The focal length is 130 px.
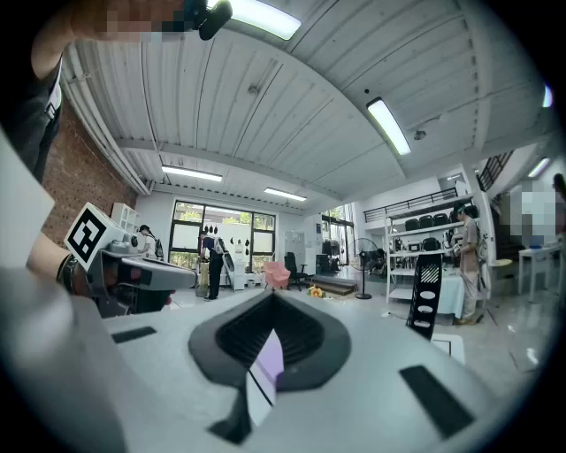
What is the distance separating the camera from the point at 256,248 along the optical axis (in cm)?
468.5

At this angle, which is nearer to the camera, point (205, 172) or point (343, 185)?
point (205, 172)

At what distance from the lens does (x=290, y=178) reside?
301.6 cm

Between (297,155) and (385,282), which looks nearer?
(297,155)

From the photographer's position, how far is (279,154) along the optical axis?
2.31 m

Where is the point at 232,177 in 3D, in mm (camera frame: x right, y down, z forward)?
(-1063, -1188, 3079)

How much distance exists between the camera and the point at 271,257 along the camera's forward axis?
4901 mm

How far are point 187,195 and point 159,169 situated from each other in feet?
3.77

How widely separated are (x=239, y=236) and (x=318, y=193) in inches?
113.66

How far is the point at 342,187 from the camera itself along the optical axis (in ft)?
11.18

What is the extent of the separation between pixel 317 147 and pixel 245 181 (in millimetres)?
1962

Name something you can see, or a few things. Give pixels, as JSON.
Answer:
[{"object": "folder", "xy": [267, 358]}]

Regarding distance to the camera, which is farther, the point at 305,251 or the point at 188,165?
the point at 305,251

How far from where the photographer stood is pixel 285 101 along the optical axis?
129.3cm

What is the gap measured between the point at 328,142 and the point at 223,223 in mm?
3710

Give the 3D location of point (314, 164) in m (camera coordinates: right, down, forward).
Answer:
(0.797, -1.273, 2.547)

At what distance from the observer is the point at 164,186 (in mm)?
3085

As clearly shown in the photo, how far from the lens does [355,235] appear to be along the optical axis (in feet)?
19.33
